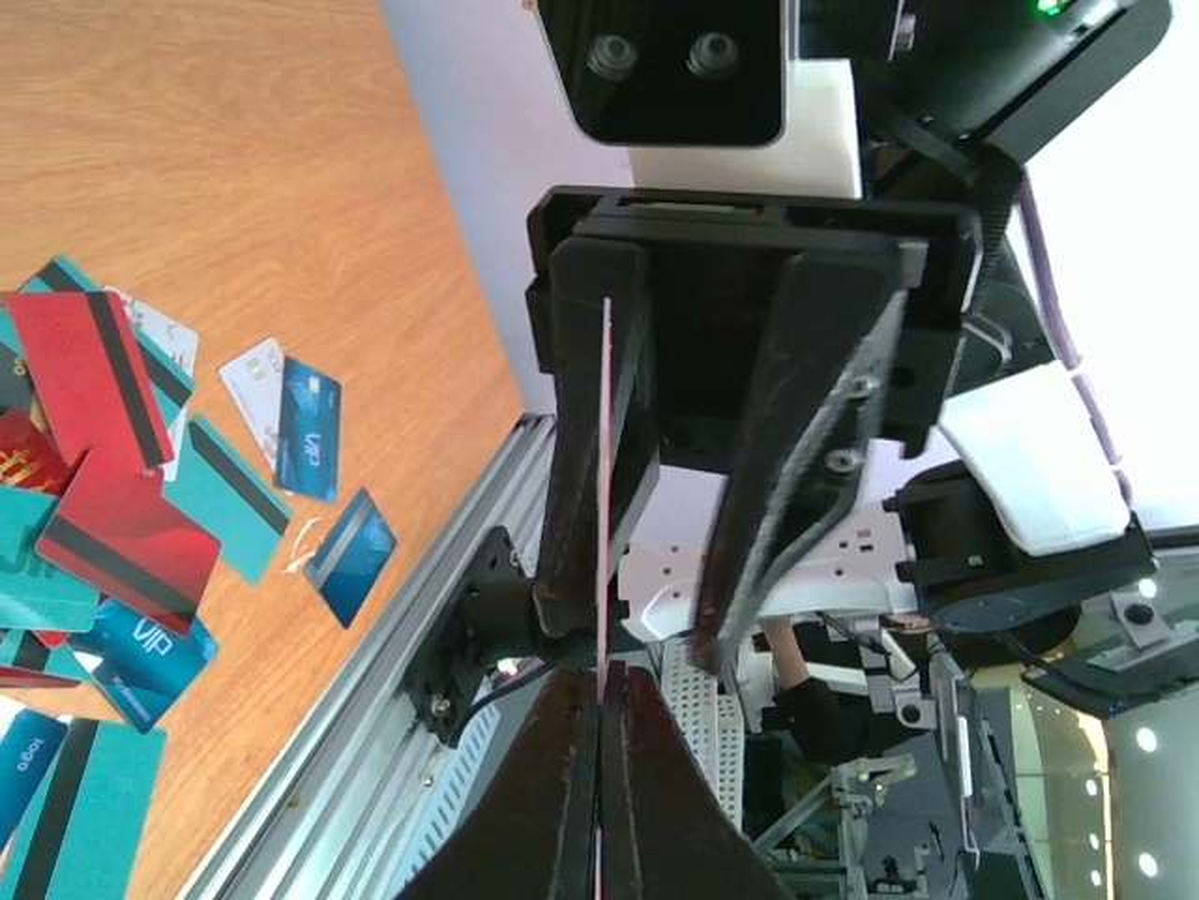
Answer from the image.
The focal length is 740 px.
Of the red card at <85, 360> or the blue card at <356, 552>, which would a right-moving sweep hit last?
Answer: the blue card
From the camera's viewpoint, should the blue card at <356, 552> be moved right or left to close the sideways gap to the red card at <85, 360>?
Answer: left
